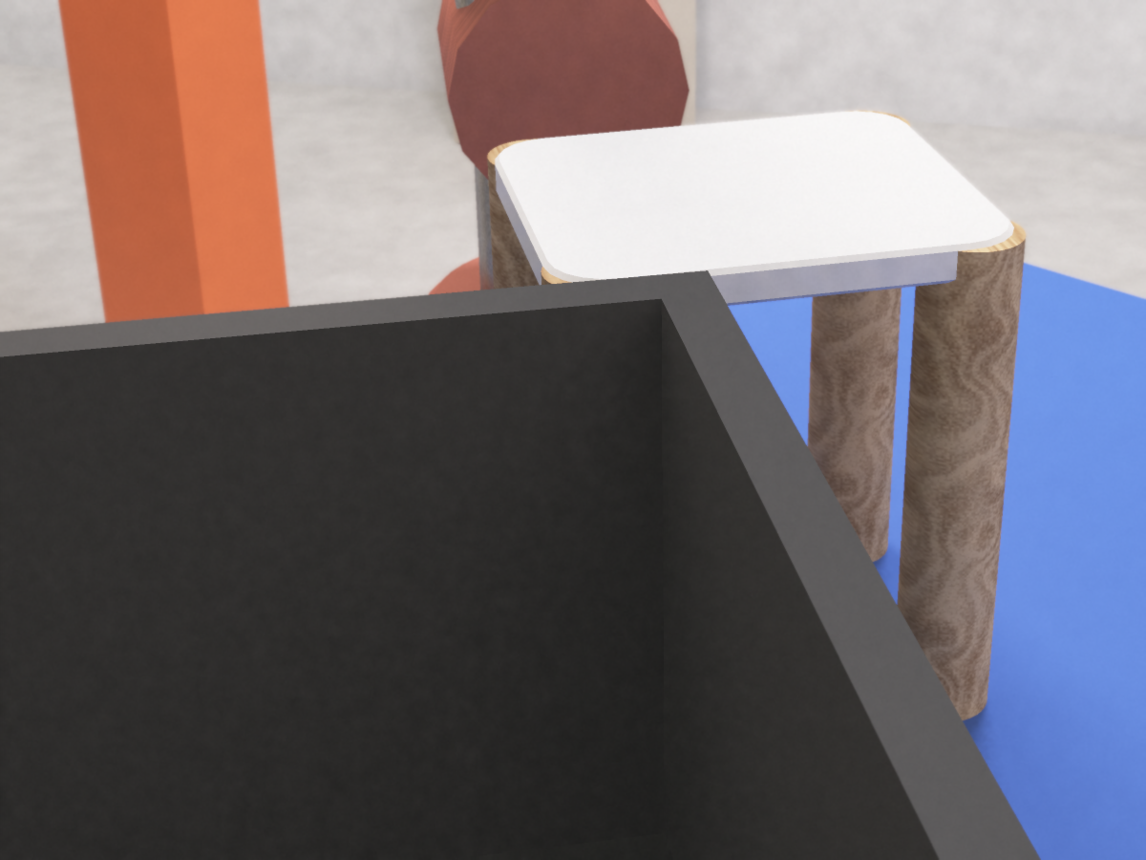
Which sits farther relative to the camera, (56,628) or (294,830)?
(294,830)

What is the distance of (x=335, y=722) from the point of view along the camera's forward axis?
1.239ft

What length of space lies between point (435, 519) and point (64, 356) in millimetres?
71

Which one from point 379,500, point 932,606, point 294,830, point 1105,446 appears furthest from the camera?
point 1105,446

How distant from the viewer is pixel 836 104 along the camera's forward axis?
3.163 metres

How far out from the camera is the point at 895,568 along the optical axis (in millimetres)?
495

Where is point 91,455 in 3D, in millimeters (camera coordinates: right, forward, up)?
(-83, 345, -4)

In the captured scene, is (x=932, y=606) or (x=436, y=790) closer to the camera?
(x=436, y=790)

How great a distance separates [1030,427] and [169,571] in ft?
0.939

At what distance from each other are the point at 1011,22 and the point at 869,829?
2935 mm

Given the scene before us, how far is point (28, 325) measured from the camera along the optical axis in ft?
8.304

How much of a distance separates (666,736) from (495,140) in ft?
0.604

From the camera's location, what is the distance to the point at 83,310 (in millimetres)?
2569

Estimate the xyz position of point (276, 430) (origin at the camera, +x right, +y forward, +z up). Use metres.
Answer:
(-0.052, 0.348, 0.000)

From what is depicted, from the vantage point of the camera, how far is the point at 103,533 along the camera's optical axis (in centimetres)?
35.2

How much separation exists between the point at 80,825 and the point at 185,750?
2.6 centimetres

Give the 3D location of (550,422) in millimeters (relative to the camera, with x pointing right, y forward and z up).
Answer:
(-4, 356, 1)

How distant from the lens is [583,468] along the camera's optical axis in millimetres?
361

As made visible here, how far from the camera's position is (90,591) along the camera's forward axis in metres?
0.357

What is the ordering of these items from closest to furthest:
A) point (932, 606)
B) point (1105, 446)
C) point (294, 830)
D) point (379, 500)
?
point (379, 500) < point (294, 830) < point (932, 606) < point (1105, 446)

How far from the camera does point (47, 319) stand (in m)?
2.545

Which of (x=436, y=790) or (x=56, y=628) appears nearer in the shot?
(x=56, y=628)

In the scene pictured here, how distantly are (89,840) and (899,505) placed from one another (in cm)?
23.5
